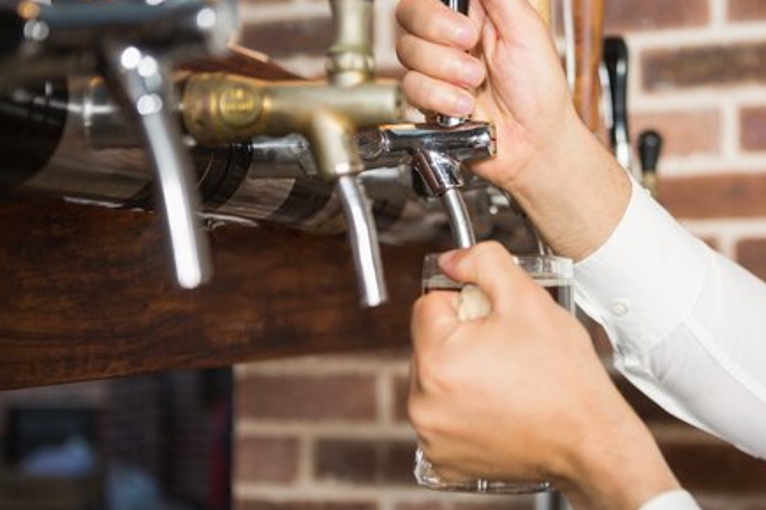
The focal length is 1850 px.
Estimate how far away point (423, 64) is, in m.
0.99
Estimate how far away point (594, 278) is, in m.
1.19
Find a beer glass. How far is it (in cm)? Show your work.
Position in the image: (562, 294)
Opposite edges: (462, 491), (525, 255)
Apparent size = √((525 - 462)² + (491 - 255)²) = 244 px
Physical size ≈ 13.1 cm
Distance from the camera = focal length × physical size / apparent size = 1850 × 13.1 / 244 = 99.3 cm
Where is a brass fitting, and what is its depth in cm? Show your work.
Position in the image: (289, 113)
Opposite edges: (182, 104), (397, 120)
Apparent size = √((397 - 182)² + (120 - 104)²) = 216 px
Physical size ≈ 10.0 cm
Distance from the camera = focal length × physical size / apparent size = 1850 × 10.0 / 216 = 85.6 cm
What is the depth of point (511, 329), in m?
0.89
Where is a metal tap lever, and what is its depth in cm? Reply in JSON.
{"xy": [432, 134], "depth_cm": 95.2}
